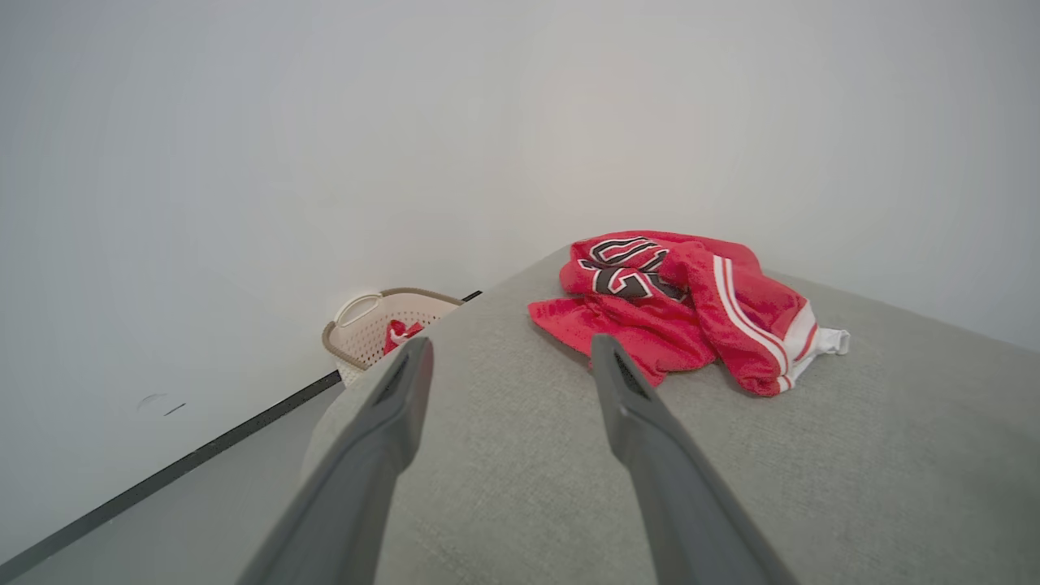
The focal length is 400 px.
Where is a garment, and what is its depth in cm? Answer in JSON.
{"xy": [674, 309], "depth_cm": 32.7}
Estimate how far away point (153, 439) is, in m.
0.572
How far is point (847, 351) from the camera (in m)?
0.332
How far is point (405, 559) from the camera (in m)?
0.224
